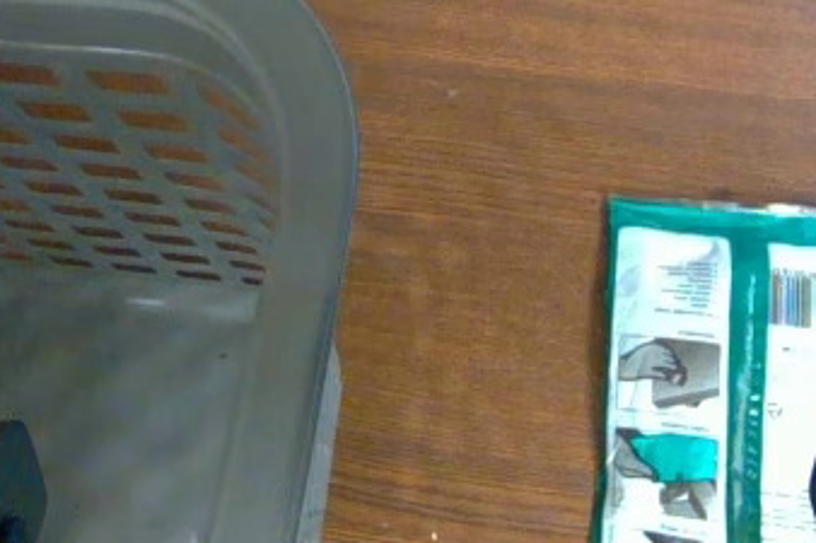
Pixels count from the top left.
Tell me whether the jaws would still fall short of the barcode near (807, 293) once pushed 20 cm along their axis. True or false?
True
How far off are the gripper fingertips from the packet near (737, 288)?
36.7 cm
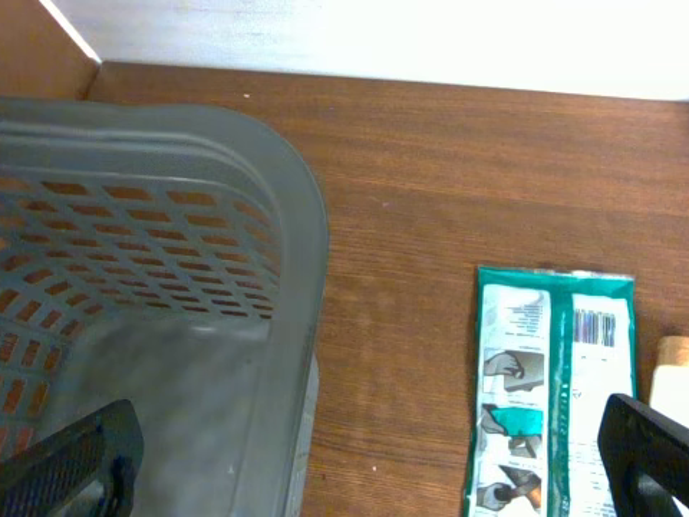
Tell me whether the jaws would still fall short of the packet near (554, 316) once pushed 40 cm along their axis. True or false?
False
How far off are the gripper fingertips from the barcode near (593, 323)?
37.9 cm
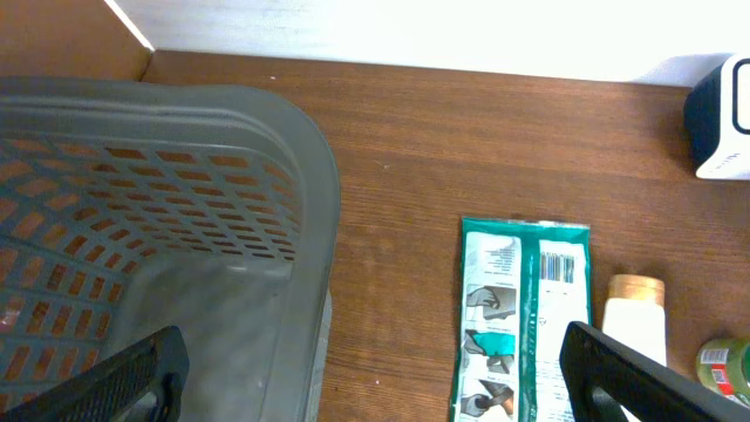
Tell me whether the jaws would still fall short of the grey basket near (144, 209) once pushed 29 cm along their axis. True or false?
False
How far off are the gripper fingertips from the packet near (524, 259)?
36.8 cm
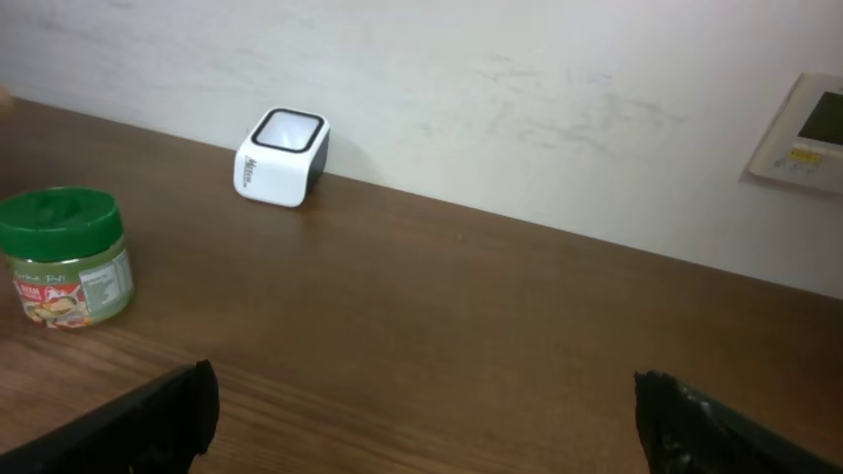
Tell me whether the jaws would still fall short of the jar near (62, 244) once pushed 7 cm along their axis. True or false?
True
